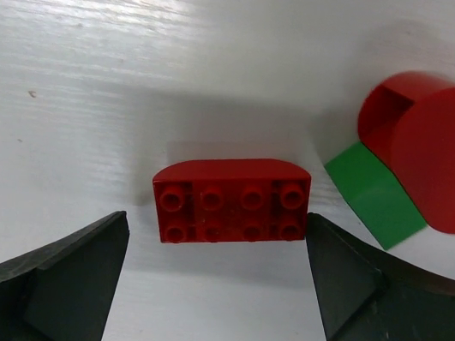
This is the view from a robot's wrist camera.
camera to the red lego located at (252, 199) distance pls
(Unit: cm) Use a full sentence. The z-distance from the camera to the red lego located at (252, 199) is 13 cm.
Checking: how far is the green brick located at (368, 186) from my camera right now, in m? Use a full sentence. Seen from the camera, the green brick located at (368, 186) lies at a depth of 0.12 m.
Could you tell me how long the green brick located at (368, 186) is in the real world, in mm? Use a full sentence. The estimate for the length of the green brick located at (368, 186) is 42 mm.
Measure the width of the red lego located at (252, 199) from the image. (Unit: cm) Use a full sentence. The red lego located at (252, 199) has a width of 3 cm.
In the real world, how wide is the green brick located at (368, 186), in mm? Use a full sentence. Measured across, the green brick located at (368, 186) comes to 19 mm.
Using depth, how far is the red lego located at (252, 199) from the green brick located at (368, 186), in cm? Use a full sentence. The segment joining the red lego located at (252, 199) and the green brick located at (368, 186) has a length of 4 cm.
